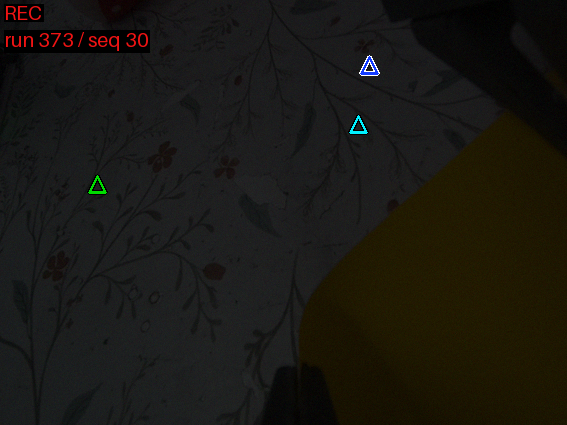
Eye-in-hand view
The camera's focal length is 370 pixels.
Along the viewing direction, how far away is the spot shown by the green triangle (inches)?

8.9 inches, roughly.

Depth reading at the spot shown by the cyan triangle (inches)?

7.1 inches or so.

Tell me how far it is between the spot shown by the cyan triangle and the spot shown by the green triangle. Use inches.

Just about 6.2 inches.

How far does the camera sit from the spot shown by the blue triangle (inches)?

Approximately 7.7 inches.

